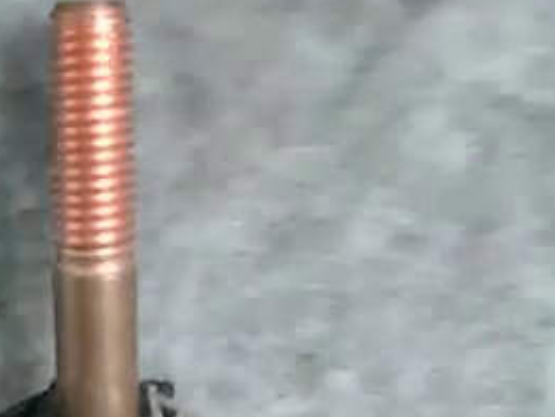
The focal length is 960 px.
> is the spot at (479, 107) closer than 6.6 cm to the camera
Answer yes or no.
no
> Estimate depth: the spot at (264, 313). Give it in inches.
5.4 in
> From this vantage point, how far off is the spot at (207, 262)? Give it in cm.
13.3 cm
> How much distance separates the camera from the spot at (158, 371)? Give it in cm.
13.8 cm
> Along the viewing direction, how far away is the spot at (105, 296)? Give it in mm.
109 mm
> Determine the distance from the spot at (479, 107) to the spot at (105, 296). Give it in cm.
5.7 cm
